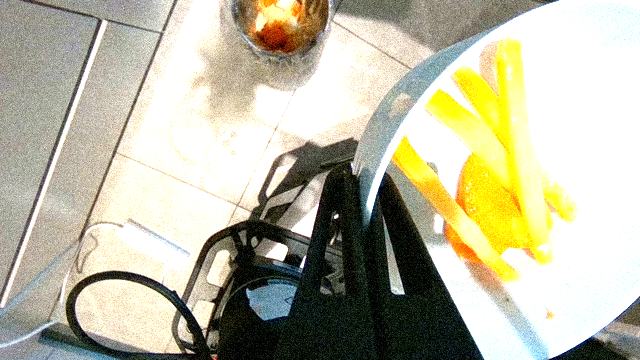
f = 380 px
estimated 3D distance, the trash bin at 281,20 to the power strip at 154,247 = 0.75 metres.
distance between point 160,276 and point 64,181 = 0.54 metres.
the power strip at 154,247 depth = 1.16 metres.
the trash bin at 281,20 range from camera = 0.92 metres.
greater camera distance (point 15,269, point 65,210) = Point 65,210.
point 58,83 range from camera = 0.56 metres.
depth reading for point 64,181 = 0.77 metres.
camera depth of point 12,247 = 0.67 metres.
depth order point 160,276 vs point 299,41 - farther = Point 160,276.
